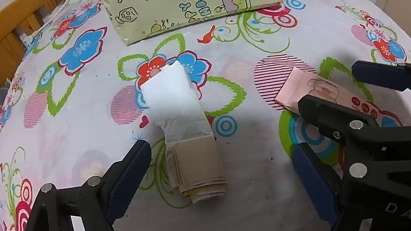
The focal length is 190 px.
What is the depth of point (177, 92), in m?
0.126
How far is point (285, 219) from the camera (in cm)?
8.9
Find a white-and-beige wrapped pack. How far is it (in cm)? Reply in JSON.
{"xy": [188, 136], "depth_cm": 11.1}
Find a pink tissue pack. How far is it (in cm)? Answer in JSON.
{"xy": [327, 93], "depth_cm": 12.8}
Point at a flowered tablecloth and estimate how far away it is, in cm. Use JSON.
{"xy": [281, 198], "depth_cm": 9.8}
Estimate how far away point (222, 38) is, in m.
0.185
